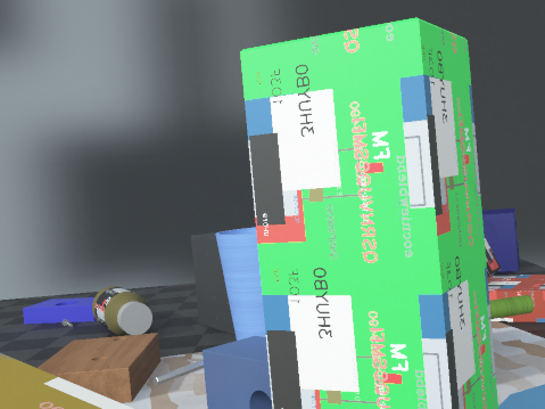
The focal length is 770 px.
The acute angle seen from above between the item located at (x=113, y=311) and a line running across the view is 66°.
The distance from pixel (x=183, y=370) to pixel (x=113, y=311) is 182 millimeters.
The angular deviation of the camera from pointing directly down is 88°.
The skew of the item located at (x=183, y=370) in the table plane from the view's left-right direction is 53°.
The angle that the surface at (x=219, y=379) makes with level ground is 90°.
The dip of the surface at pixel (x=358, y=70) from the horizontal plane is 90°.
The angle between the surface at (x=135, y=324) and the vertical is 0°.
